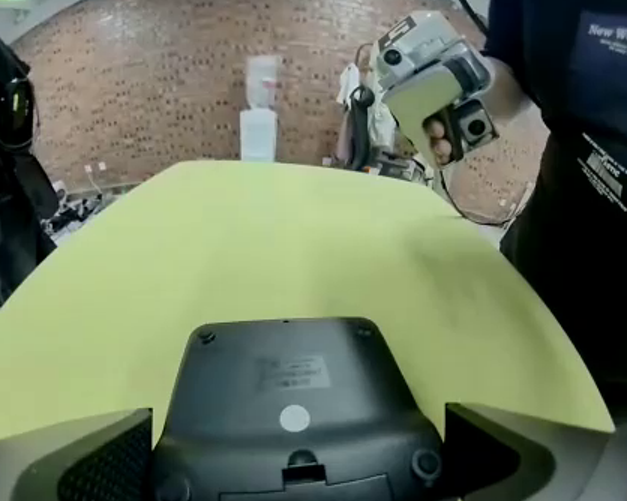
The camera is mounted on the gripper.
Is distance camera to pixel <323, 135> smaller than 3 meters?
Yes.

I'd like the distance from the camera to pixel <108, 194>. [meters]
2.184 meters.

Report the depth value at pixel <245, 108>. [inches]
80.4 inches.

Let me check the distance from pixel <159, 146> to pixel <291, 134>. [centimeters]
138.7 centimeters.

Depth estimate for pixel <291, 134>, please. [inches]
88.0 inches.

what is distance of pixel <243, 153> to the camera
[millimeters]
1991 millimeters.

